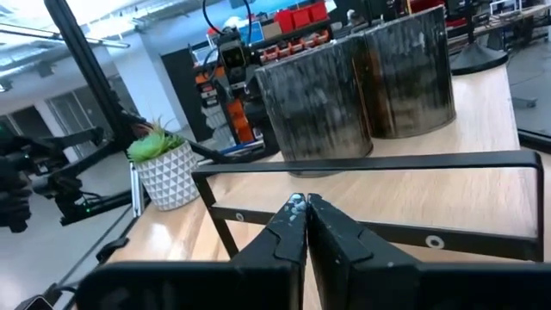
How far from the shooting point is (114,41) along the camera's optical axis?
426.9 centimetres

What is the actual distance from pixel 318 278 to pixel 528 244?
84 millimetres

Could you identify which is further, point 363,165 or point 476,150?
point 476,150

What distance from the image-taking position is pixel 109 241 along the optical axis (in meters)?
0.560

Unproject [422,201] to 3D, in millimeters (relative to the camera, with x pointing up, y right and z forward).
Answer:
(-23, 74, 141)

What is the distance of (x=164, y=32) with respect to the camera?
13.814 feet

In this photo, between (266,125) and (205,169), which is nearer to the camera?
(205,169)

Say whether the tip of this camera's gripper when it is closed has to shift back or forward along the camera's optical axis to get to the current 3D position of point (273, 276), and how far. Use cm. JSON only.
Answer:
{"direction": "back", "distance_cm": 7.6}

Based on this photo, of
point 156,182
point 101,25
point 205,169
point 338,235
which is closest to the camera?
point 338,235

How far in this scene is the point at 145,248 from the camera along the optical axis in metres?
0.487

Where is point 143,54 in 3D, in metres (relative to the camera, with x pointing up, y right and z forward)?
(1.610, -2.082, 4.306)

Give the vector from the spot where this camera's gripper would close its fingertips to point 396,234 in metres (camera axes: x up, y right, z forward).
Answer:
(-0.019, 0.048, 0.026)

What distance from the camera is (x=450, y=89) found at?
0.222 metres

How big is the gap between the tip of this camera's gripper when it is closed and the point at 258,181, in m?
0.120

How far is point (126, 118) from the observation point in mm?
705

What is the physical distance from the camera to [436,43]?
0.669 feet

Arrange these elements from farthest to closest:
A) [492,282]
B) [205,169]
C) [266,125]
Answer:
[266,125]
[205,169]
[492,282]

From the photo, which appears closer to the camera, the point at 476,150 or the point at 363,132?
the point at 476,150

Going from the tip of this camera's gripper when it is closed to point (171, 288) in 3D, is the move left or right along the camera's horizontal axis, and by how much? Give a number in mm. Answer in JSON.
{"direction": "left", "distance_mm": 24}

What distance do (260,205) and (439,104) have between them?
0.160 meters

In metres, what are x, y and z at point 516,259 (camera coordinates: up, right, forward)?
(-0.042, 0.099, 0.113)

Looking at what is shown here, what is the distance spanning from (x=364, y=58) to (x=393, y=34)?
0.084ft

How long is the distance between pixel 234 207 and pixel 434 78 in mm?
179

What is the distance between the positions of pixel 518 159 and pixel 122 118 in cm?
77.6

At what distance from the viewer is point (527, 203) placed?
0.387ft

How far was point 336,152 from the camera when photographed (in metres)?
0.202

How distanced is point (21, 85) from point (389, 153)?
510.5 centimetres
